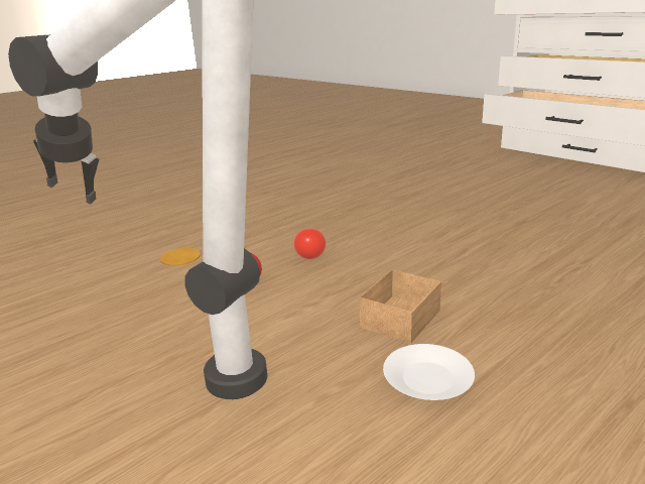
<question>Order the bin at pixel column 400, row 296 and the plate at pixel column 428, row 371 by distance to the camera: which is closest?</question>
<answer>the plate</answer>
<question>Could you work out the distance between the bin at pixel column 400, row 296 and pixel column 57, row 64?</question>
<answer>756 mm</answer>
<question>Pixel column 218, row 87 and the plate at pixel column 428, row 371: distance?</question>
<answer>573 mm</answer>
